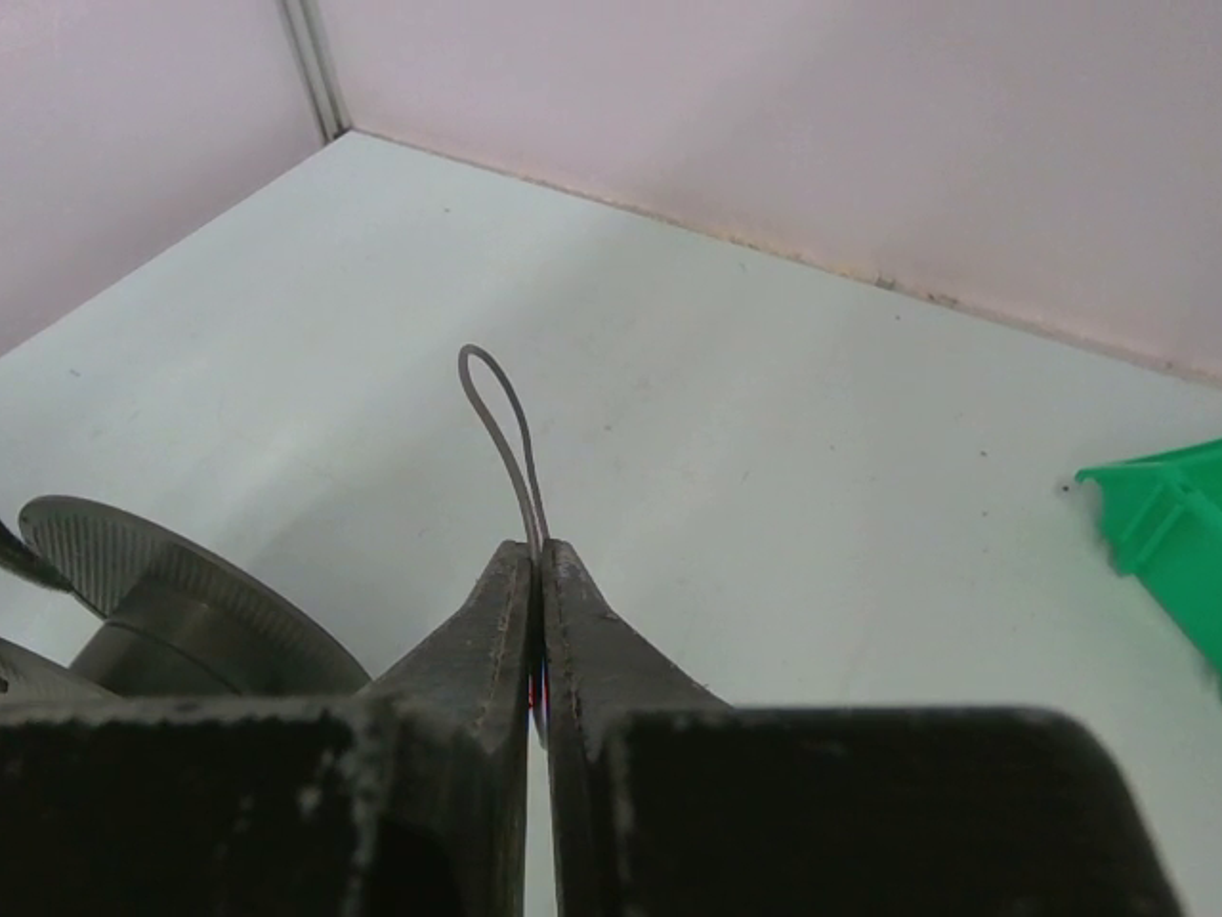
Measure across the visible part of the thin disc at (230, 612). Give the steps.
Actual span: about 15.8 cm
Edge pixels: (22, 525), (362, 667)
Span in the image = sqrt((362 - 22)^2 + (667 - 525)^2) = 368 px
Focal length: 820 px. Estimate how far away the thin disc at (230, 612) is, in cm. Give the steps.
Distance from the camera = focal length * actual span / span in the image = 820 * 15.8 / 368 = 35.2 cm
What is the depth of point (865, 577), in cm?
49.7
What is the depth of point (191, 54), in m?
0.838
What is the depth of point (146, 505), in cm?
60.1
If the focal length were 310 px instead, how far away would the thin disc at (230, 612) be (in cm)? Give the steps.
Distance from the camera = focal length * actual span / span in the image = 310 * 15.8 / 368 = 13.3 cm
